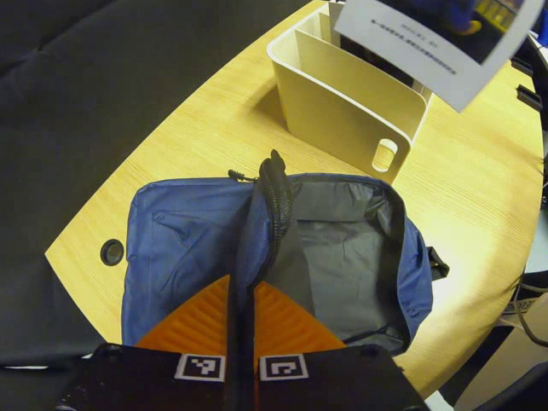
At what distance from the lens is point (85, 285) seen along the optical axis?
415 millimetres

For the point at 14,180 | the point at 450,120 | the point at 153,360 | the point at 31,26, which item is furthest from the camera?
the point at 450,120

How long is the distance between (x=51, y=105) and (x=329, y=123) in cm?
41.7

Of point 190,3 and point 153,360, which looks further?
point 190,3

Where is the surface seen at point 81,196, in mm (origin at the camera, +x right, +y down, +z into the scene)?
(-381, -8, 446)

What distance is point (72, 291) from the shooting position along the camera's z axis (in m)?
0.411

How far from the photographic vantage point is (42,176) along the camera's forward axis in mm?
325

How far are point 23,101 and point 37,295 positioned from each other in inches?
17.40

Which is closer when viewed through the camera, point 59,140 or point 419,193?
point 59,140

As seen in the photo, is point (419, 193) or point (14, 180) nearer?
point (14, 180)

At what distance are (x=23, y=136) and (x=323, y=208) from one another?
444 mm

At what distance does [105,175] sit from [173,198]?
0.256m

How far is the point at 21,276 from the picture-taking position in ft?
1.142

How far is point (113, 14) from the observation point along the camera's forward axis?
0.787ft

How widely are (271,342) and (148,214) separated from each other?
11.66 inches

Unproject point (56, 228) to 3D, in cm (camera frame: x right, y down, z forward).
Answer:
(-43.8, 7.4, 43.0)

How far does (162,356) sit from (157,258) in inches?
10.75

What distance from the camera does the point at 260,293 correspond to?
12.6 centimetres

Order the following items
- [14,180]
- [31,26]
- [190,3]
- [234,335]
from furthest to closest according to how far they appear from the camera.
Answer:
[190,3], [14,180], [31,26], [234,335]

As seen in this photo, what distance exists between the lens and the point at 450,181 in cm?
41.9

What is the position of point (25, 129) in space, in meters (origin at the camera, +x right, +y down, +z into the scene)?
(-0.340, -0.108, 0.246)

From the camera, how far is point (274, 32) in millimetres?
633

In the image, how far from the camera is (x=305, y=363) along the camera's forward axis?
7.2cm
